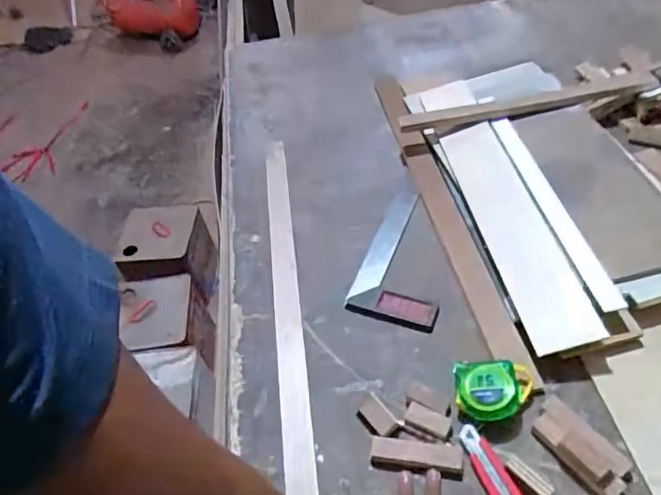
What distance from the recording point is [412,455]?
58.6 cm

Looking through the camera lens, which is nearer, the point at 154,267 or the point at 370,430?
the point at 370,430

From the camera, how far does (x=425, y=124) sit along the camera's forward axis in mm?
888

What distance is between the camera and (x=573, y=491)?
1.815 feet

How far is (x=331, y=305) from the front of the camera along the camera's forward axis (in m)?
0.75

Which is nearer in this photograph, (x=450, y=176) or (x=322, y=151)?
(x=450, y=176)

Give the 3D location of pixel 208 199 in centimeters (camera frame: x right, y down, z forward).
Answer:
(-52.1, -20.7, 223.4)

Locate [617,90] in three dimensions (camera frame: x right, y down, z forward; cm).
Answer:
(50.2, -27.5, 90.8)

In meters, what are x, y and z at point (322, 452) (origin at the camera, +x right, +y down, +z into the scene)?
(-0.010, 0.238, 0.608)

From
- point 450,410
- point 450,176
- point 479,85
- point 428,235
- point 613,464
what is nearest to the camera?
point 613,464

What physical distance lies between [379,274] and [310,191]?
213mm

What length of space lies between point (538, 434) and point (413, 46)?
98.3 cm

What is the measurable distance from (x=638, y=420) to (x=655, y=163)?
46.3 centimetres

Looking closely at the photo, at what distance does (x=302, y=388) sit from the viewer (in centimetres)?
67.5

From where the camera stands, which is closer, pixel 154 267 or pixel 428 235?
pixel 428 235

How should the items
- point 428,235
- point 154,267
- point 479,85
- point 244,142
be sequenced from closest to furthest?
point 428,235 < point 479,85 < point 244,142 < point 154,267

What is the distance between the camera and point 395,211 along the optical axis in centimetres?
84.0

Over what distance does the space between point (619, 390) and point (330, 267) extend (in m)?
0.41

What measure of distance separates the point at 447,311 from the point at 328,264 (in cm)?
20.3

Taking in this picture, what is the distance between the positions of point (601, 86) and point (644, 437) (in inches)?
23.88

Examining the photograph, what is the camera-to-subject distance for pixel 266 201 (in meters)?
0.86

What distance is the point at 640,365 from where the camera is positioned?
2.077 feet

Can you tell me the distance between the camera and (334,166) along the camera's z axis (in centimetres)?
106.7
